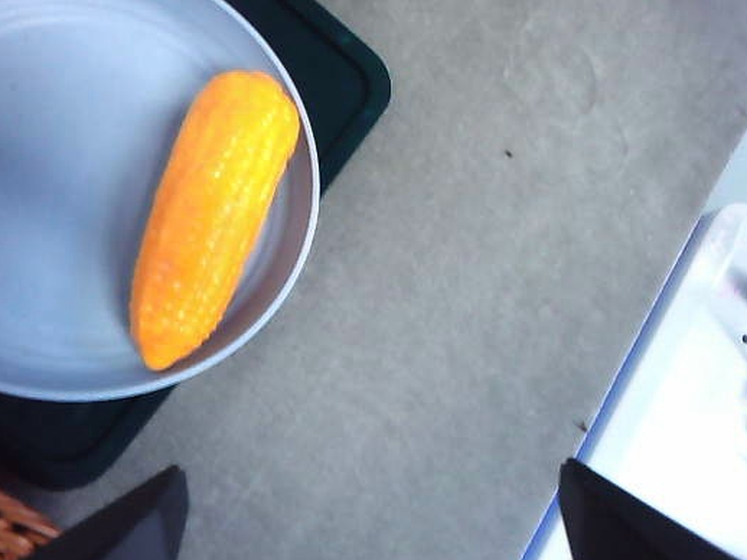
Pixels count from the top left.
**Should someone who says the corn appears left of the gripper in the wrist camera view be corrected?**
no

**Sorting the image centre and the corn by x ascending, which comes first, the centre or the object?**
the object

